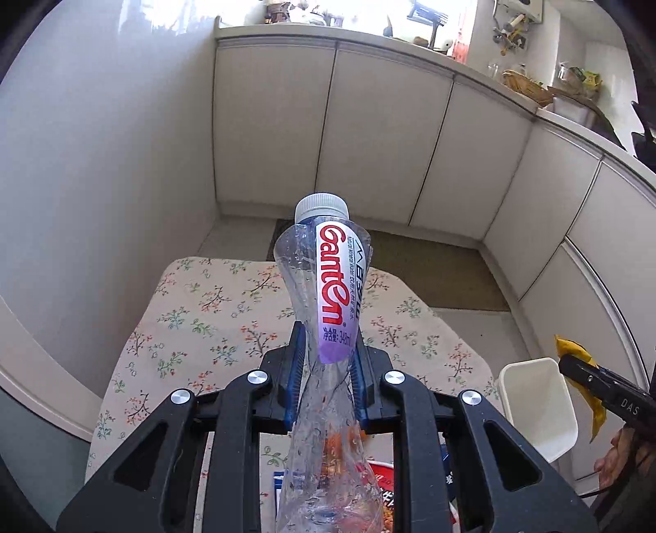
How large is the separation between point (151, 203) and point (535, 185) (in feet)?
4.185

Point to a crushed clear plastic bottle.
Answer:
(328, 287)

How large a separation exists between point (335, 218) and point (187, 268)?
0.406m

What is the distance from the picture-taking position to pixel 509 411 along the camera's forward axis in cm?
28.9

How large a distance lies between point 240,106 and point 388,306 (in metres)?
0.794

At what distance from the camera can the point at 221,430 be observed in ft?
0.168

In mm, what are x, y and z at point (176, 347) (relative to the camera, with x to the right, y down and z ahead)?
(-224, 117, 312)

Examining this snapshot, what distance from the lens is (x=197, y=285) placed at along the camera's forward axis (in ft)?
1.327

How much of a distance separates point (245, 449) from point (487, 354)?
0.886 meters

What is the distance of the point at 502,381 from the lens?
334 millimetres

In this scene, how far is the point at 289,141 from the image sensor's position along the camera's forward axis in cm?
80.3

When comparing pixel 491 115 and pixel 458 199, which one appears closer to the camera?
pixel 491 115

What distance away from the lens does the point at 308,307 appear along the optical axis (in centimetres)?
10.3

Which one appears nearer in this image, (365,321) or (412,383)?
(412,383)

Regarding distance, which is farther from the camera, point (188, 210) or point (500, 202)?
point (500, 202)

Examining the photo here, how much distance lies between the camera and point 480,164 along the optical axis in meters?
0.810

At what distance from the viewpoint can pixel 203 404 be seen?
6.7 cm

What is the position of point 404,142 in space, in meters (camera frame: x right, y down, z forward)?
(0.271, -0.446, 0.787)
